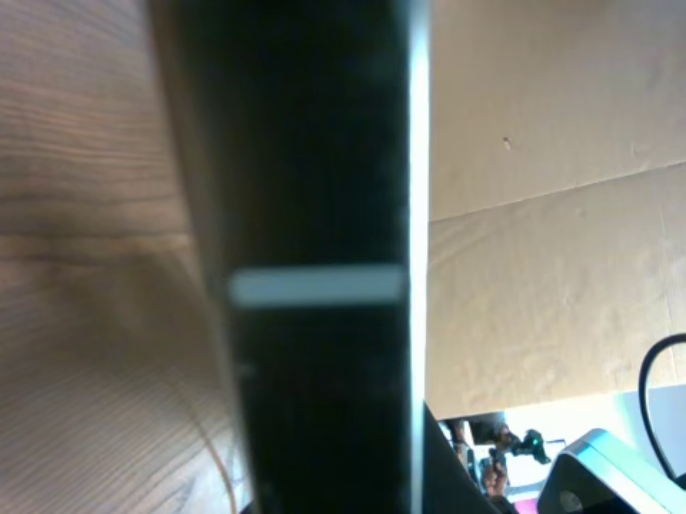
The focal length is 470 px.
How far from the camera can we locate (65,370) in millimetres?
297

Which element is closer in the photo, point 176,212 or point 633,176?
point 176,212

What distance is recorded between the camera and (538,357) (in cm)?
90.7

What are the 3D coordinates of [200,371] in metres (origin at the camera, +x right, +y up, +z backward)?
(-0.128, -0.104, -0.430)

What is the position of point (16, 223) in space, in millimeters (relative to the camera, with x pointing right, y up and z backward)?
(-194, 20, -289)

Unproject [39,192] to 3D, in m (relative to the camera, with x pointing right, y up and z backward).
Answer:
(-0.194, 0.042, -0.308)

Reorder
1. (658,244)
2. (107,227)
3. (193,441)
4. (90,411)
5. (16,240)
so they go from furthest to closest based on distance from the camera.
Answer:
(658,244)
(193,441)
(107,227)
(90,411)
(16,240)

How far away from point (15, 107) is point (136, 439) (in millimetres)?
235

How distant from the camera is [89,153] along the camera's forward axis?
0.358 metres

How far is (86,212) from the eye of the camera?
13.51 inches

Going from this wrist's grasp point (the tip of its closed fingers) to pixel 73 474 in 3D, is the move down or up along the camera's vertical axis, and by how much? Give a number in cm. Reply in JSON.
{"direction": "down", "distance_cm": 9.7}

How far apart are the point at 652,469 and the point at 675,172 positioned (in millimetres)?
841

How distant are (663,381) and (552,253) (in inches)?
12.72

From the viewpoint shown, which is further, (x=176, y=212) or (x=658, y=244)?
(x=658, y=244)

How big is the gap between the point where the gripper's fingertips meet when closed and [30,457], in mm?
257

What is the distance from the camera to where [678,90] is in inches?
30.52

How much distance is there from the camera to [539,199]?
2.924 ft

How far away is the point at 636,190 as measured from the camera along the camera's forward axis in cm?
82.7

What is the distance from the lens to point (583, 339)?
0.880 m

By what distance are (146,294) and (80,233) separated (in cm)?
7.3

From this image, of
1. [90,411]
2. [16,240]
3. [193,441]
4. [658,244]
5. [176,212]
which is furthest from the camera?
[658,244]

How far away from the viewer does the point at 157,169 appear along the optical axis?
1.431 ft

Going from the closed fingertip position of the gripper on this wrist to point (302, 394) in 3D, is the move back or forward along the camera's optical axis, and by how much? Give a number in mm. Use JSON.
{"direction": "back", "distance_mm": 31}

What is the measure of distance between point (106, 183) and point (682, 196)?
2.990 ft

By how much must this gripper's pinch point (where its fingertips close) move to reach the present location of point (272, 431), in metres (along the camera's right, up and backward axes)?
(-0.015, 0.009, 0.029)

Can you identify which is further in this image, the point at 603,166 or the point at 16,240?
the point at 603,166

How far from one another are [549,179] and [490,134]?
0.144m
